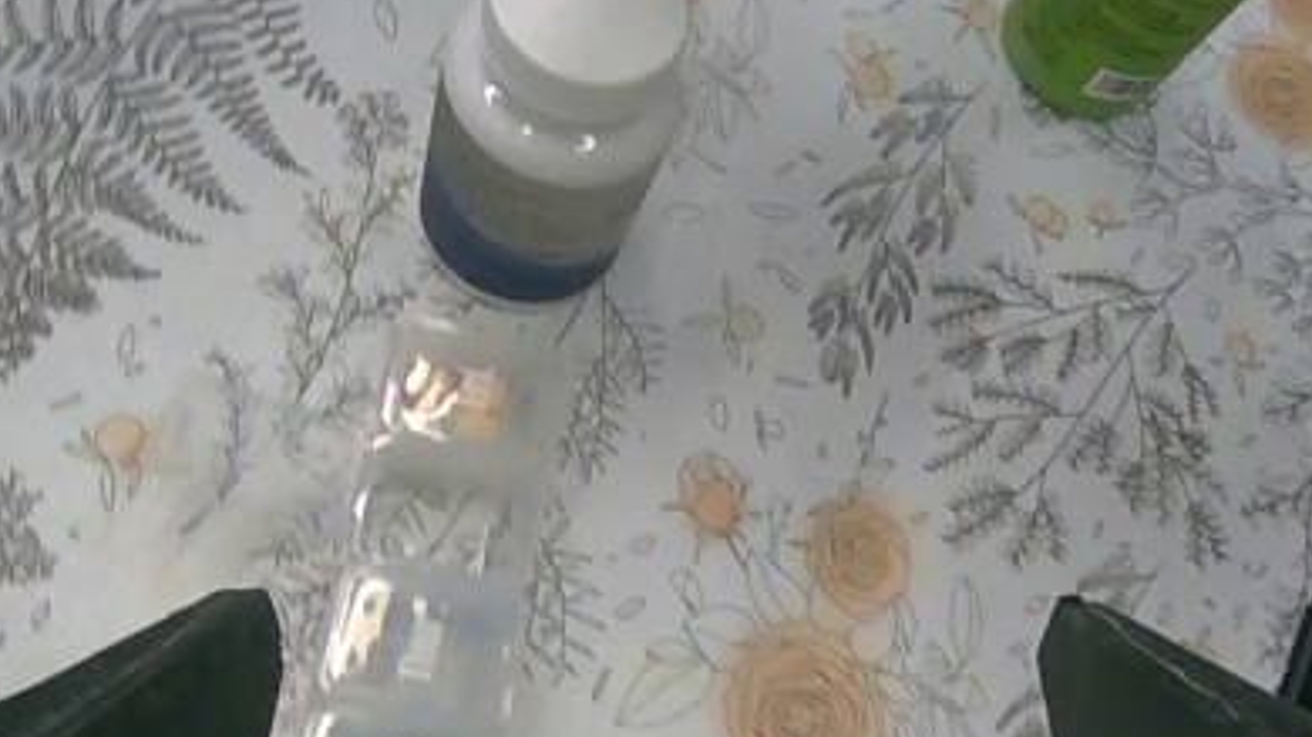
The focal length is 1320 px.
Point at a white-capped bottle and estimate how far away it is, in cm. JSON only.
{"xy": [560, 95], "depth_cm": 24.6}
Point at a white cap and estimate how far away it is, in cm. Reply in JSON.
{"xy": [583, 1], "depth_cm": 24.6}
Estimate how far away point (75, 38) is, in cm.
31.1
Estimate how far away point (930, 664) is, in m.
0.317
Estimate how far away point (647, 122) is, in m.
0.259
